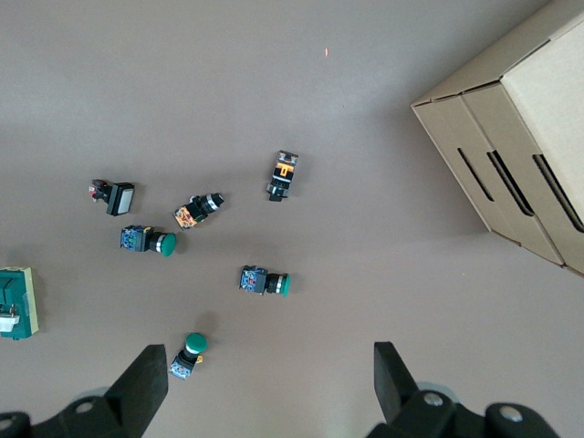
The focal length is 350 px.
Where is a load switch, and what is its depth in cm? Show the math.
Position in the image: (17, 303)
Edge pixels: (19, 268), (19, 339)
Size in the image = 339 − 268 = 71 px
Actual size ≈ 12.4 cm
Depth = focal length × actual size ÷ size in the image = 350 × 12.4 ÷ 71 = 61.1 cm
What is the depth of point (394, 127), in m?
0.533
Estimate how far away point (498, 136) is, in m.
0.344
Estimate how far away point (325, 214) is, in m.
0.567
